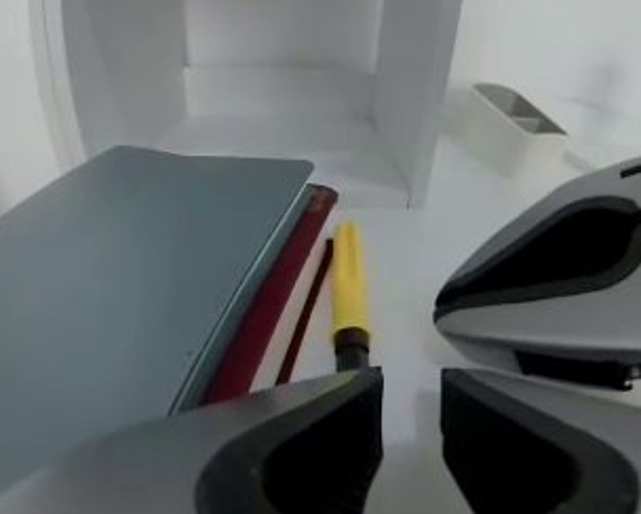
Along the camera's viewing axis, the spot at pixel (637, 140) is 0.418 metres out.
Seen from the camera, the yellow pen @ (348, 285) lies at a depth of 0.166 metres.
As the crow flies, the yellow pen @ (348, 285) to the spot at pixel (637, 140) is 0.726 metres.
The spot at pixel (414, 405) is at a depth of 0.134 metres.
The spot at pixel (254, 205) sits 0.145 metres from the camera.
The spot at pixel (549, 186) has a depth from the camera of 0.299 metres.
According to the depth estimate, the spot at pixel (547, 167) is 0.298 metres from the camera.
